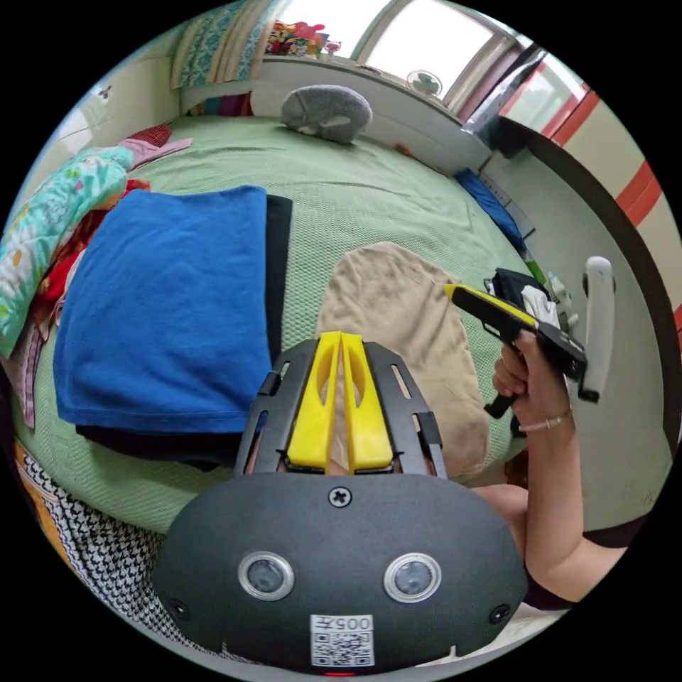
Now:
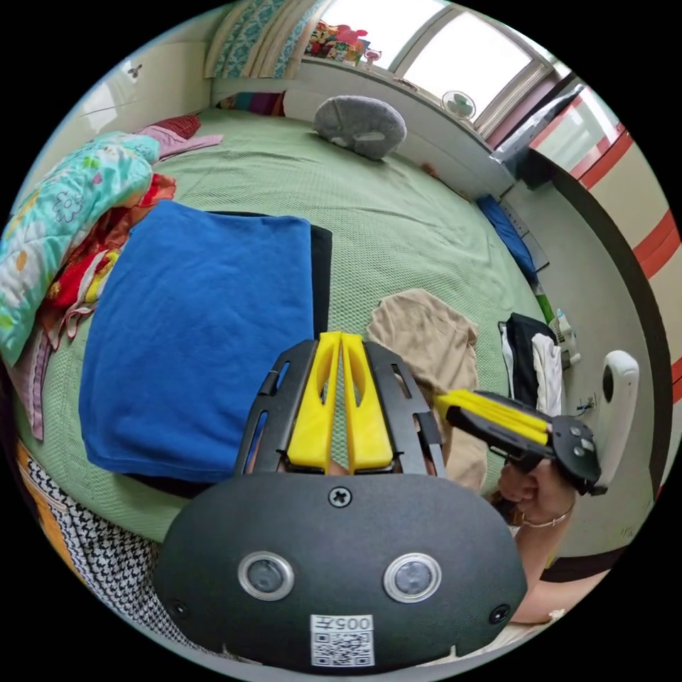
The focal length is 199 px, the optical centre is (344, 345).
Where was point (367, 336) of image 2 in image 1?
[332, 290]
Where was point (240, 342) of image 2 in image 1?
[191, 289]
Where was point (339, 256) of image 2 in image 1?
[303, 221]
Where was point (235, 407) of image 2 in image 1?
[181, 347]
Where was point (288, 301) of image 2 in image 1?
[239, 250]
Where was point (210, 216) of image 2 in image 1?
[174, 197]
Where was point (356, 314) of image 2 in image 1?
[320, 270]
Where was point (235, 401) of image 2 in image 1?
[182, 342]
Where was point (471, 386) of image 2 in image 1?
[458, 341]
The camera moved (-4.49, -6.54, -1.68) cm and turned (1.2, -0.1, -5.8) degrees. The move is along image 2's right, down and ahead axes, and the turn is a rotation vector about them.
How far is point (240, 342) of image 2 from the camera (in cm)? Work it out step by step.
In image 1: (191, 289)
Lens distortion: too large to triangulate
Estimated depth ≈ 17.9 cm
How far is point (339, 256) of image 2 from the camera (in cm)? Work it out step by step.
In image 1: (303, 221)
Lens distortion: too large to triangulate
Estimated depth ≈ 34.3 cm
